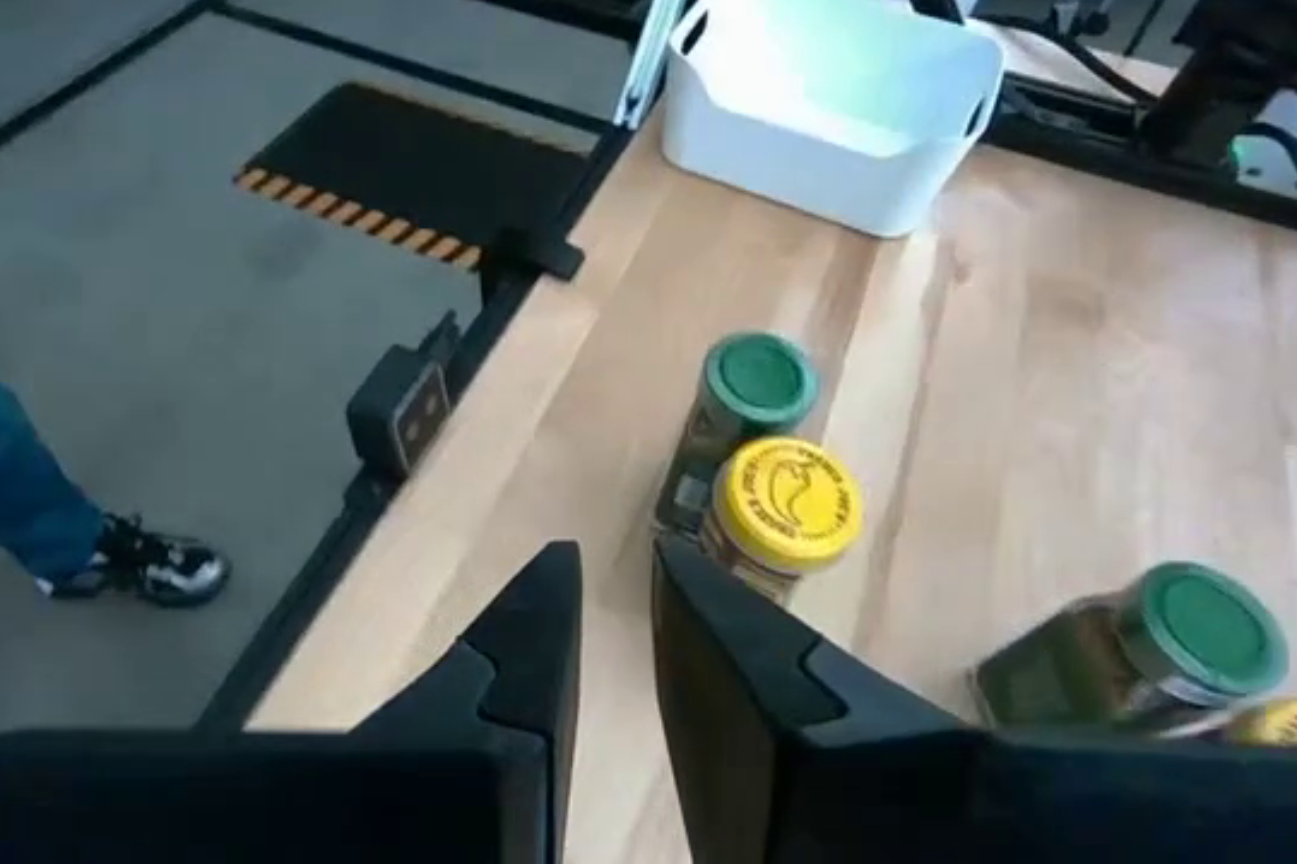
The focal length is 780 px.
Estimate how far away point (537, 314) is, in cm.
46.0
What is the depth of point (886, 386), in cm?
44.0
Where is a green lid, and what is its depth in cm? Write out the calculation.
Position in the image: (761, 379)
Edge pixels: (716, 347), (810, 410)
Apparent span = sqrt((810 - 716)^2 + (410 - 347)^2) = 113 px
Physical span ≈ 4.3 cm
Distance from the camera = focal length * physical span / apparent span = 780 * 4.3 / 113 = 29.7 cm
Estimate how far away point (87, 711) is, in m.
1.087
